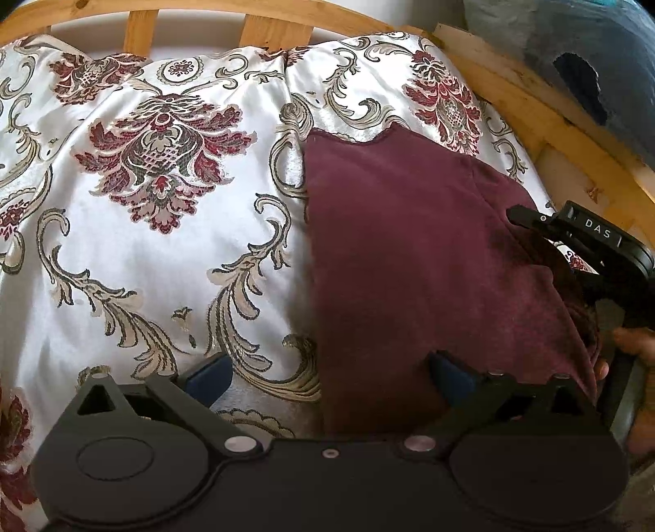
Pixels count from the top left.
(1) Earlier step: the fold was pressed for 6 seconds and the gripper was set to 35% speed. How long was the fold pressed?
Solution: 6 seconds
(2) Identify whichever of the spot at pixel (x=540, y=400) and the patterned white bedspread at pixel (x=143, y=245) lies farther from the camera.
Solution: The patterned white bedspread at pixel (x=143, y=245).
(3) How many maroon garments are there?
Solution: There is one maroon garment.
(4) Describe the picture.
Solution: A folded dark maroon garment lies on a white patterned bedspread in front of a curved wooden frame, with a black gripper in the foreground and a hand holding a black device at the right.
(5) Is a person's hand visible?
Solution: Yes, part of a hand is visible at the right edge.
(6) When you look at this picture and think about how far things are from the camera, which would you say is nearer, the dark maroon garment at pixel (x=409, y=254) or the spot at pixel (x=340, y=20)?
Solution: The dark maroon garment at pixel (x=409, y=254).
